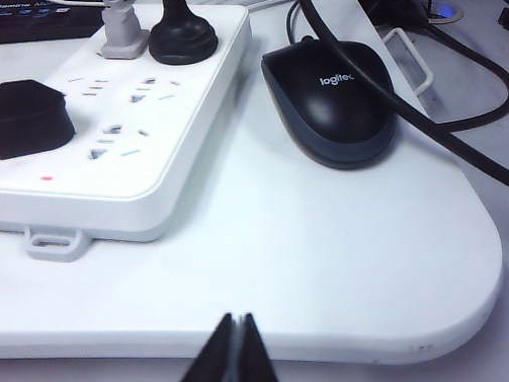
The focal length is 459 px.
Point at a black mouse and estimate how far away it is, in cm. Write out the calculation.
Location: (331, 99)
Endpoints: (291, 135), (351, 75)
Size in the image = √((351 - 291)² + (135 - 75)²) = 85 px
Physical size ≈ 4.0 cm
Distance from the camera = focal length × physical size / size in the image = 459 × 4.0 / 85 = 21.6 cm
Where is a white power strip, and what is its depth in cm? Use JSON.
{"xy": [103, 139], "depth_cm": 19.5}
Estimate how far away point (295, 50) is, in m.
0.246
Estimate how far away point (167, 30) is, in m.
0.240
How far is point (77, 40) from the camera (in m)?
0.345
